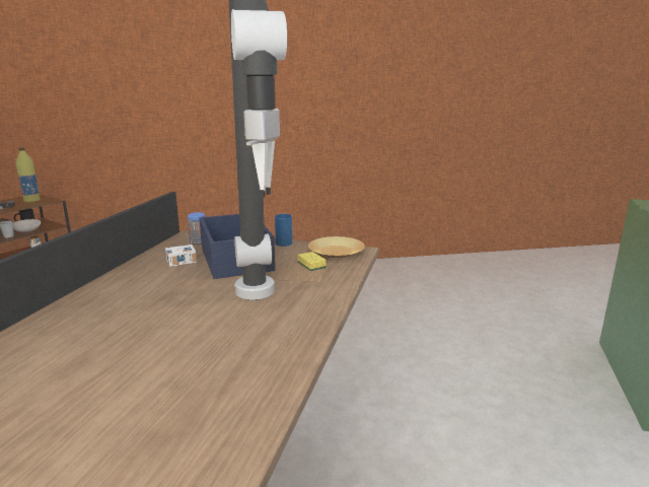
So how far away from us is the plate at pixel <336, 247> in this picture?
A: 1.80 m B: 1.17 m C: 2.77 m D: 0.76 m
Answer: A
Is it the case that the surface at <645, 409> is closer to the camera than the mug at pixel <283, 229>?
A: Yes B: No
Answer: B
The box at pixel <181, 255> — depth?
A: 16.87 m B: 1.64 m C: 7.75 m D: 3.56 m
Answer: B
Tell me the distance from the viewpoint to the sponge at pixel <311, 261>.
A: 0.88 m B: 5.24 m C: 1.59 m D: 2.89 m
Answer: C
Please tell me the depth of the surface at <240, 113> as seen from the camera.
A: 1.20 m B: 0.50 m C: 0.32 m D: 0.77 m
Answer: A
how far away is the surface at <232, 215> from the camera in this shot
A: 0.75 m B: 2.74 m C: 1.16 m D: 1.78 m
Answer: D
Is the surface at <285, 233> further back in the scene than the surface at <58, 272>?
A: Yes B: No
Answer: A
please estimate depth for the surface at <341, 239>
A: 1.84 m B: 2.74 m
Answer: A
